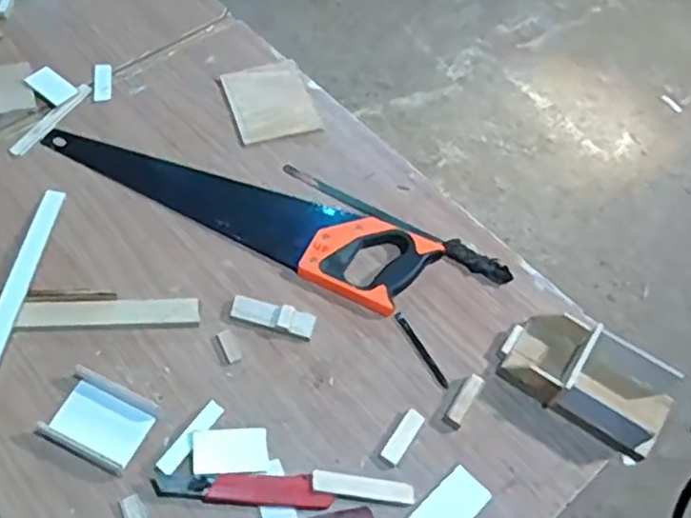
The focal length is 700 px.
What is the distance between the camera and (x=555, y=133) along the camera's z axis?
2137 millimetres

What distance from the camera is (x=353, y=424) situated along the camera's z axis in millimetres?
760

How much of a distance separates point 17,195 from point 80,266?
144 millimetres

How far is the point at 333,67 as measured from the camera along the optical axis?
219.5 centimetres

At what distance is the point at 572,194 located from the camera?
2.002m

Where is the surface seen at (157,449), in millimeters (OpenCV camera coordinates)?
(-193, 197, 699)

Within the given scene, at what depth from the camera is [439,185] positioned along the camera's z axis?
78.41 inches

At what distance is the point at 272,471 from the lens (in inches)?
27.98

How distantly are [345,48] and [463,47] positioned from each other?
38.5 centimetres

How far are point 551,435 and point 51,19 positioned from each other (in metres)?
0.905

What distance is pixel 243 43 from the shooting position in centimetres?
104.7

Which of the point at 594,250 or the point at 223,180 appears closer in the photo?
the point at 223,180

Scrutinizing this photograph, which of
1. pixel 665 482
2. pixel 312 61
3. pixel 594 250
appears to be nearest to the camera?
pixel 665 482

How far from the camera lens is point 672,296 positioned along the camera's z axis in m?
1.841

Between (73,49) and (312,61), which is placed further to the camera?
(312,61)

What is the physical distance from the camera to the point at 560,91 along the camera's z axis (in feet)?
7.464

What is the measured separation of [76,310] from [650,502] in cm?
132.5

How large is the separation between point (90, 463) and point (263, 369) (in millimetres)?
208

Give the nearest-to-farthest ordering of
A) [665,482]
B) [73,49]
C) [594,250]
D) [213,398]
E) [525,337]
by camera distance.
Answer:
[213,398]
[525,337]
[73,49]
[665,482]
[594,250]

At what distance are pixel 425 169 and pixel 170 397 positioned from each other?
1389mm

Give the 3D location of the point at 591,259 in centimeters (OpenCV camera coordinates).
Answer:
(61.6, 0.1, 189.2)

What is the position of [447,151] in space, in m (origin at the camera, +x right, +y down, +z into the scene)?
(0.279, -0.303, 2.033)
